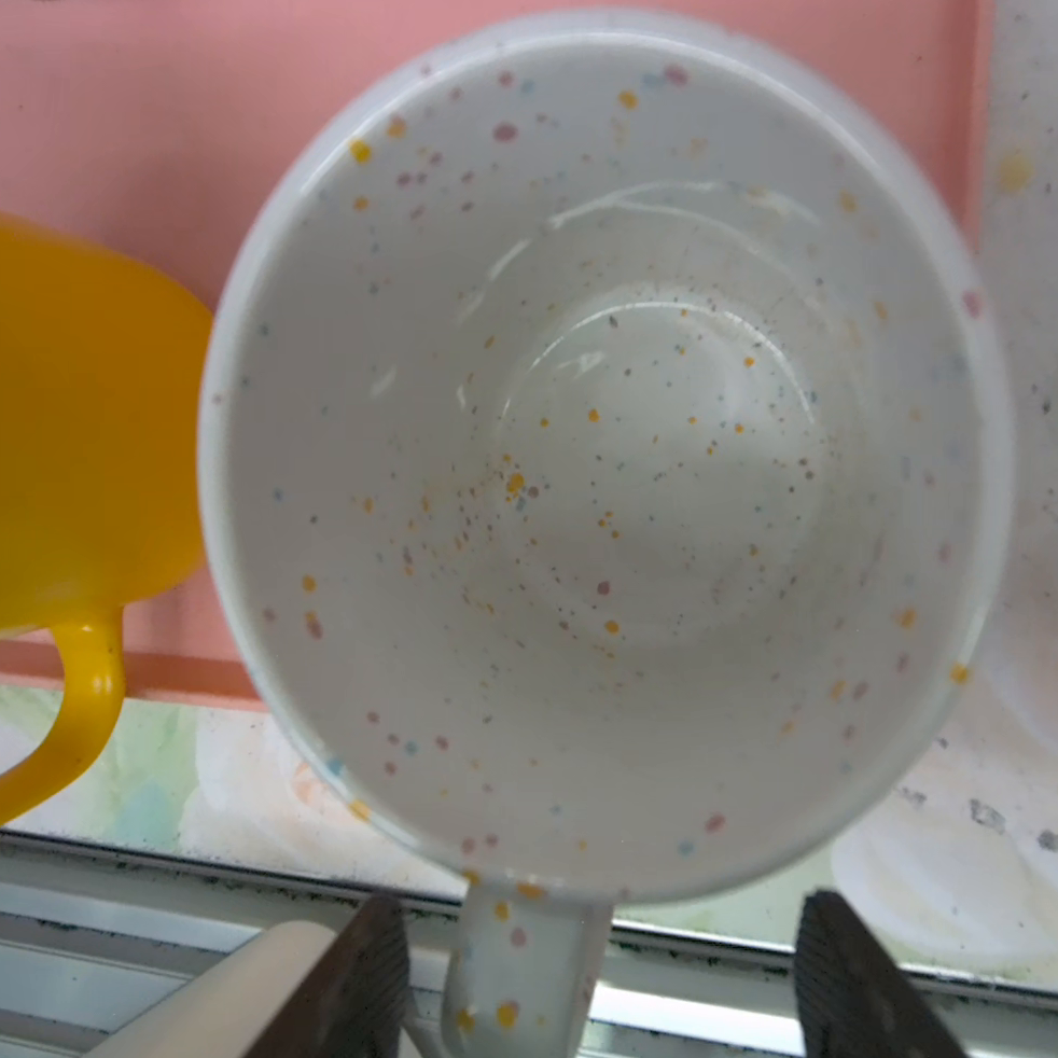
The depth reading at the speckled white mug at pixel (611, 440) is 16.6 cm.
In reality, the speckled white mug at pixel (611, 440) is 8.5 cm wide.
